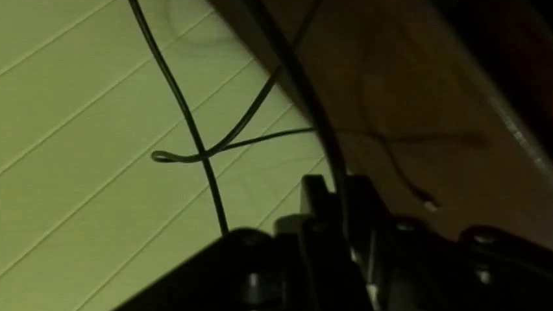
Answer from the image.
Give me the depth of the point at (373, 65).
roughly 47.6 centimeters
Tell me the distance from the camera to the point at (394, 82).
roughly 47.4 centimeters
Is the point at (25, 191) less than 110 centimeters from the camera? Answer yes or no.
yes
Are the camera and the point at (353, 117) less than 27 centimeters apart? Answer yes or no.
no
camera to the point at (149, 185) distance pls
roughly 55.2 centimeters
Estimate depth: the point at (153, 115).
roughly 56.3 centimeters
How much is the distance from the point at (25, 191) to the point at (153, 115)?
roughly 16.2 centimeters
Not the pixel distance, the real one: how far is the point at (373, 65) from the point at (149, 185)?
roughly 28.4 centimeters
